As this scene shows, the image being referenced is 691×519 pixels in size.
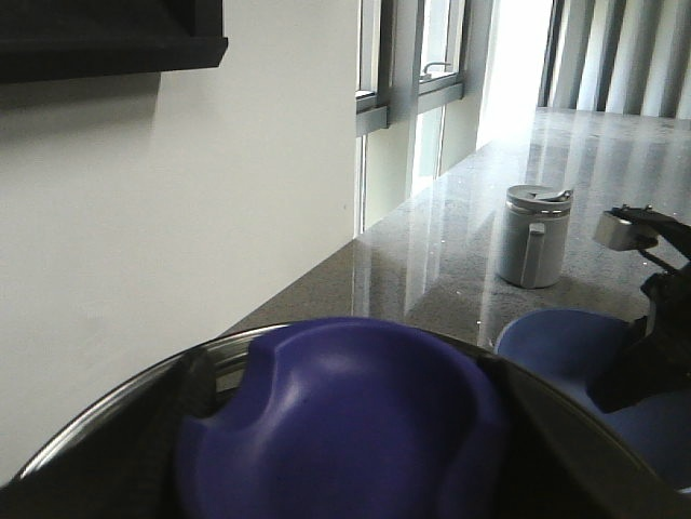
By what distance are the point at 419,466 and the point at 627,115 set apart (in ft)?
7.581

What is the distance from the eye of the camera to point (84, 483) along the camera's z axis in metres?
0.060

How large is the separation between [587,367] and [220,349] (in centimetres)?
34.1

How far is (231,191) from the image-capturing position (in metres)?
0.563

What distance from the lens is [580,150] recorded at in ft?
4.848

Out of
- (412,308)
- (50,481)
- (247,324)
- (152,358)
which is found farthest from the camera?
(412,308)

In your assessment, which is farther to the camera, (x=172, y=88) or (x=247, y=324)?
(x=247, y=324)

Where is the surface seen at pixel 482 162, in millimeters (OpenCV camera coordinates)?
(340, -187, 1333)

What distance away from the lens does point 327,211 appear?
767 mm

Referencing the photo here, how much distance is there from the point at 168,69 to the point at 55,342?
8.83 inches

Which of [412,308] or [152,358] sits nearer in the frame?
[152,358]

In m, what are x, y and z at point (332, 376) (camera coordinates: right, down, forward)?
(-0.003, 0.026, 0.099)

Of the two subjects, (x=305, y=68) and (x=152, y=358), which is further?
(x=305, y=68)

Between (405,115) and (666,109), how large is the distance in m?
1.133

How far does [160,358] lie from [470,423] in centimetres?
48.5

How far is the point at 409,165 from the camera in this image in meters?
1.701

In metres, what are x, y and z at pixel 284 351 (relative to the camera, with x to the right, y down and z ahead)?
(-0.011, 0.021, 0.098)

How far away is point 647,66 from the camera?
6.742 ft

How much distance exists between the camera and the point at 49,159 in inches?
14.89

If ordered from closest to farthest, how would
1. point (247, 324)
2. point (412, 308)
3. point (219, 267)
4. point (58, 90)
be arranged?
point (58, 90), point (219, 267), point (247, 324), point (412, 308)

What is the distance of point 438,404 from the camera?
92mm

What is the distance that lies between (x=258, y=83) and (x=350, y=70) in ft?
0.698

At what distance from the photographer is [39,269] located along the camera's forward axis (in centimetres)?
38.9
